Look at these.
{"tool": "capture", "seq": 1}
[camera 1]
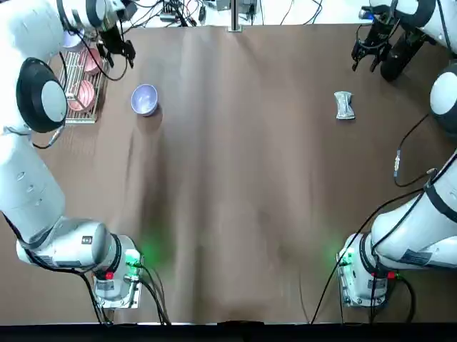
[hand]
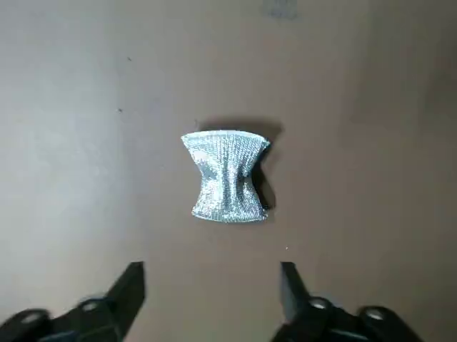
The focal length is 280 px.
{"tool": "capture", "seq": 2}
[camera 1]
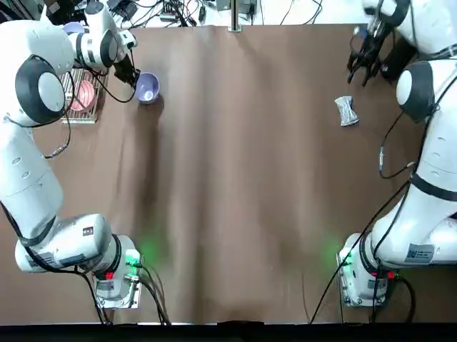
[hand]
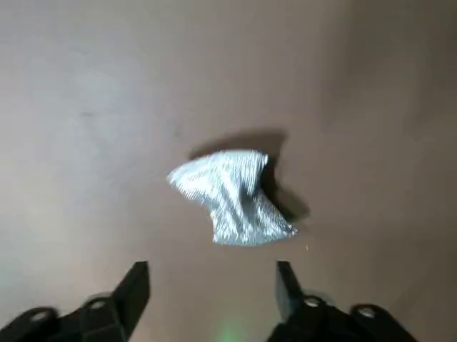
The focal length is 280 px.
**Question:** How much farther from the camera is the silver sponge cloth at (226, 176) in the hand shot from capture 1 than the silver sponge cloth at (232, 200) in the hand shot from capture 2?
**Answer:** 5.0 centimetres

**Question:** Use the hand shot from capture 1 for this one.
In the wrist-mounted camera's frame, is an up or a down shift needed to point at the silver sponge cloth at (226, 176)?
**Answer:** Up

